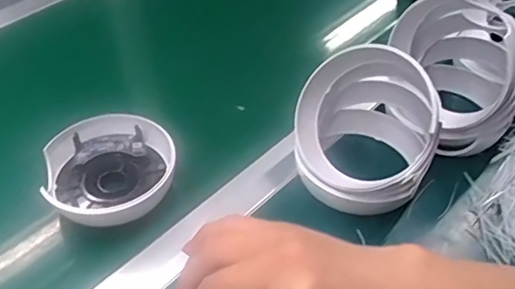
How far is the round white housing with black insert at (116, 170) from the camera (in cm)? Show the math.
Endpoints: (45, 162), (176, 162)
True span ≈ 12.0 cm
Apparent span = 176 - 45 = 131 px
Focal length ≈ 520 px
Depth = focal length · true span / apparent span = 520 · 12.0 / 131 = 47.6 cm
